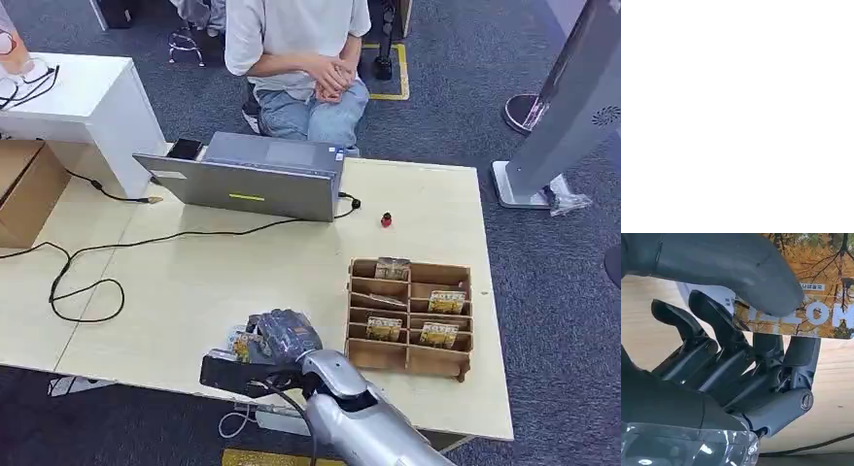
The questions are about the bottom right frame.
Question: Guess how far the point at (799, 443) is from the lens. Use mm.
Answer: Approximately 378 millimeters.

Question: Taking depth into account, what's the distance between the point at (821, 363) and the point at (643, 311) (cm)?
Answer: Approximately 16.5 centimeters.

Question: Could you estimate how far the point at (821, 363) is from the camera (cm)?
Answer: Approximately 25.8 centimeters.

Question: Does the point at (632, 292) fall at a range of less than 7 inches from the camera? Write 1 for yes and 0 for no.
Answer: 0

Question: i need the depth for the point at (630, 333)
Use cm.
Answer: Approximately 26.6 centimeters.

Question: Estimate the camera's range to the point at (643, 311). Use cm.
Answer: Approximately 24.8 centimeters.

